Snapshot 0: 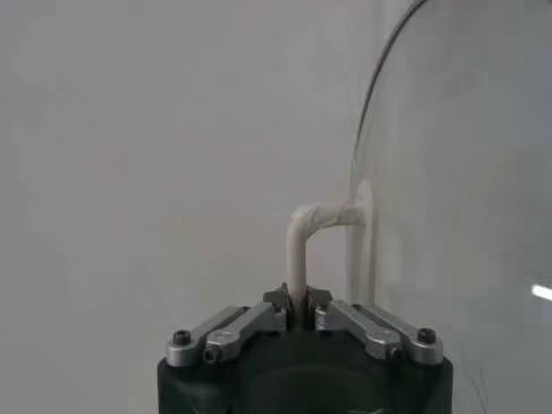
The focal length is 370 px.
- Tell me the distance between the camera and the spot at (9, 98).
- about 55.5 centimetres
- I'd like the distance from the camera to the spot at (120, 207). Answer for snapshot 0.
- about 57.8 centimetres
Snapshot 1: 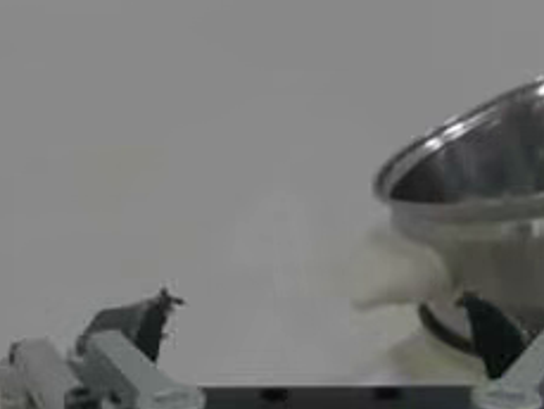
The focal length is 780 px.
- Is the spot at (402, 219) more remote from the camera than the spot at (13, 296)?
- nope
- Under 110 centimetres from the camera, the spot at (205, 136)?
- yep
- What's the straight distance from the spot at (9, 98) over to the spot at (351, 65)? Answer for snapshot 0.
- about 52.4 centimetres
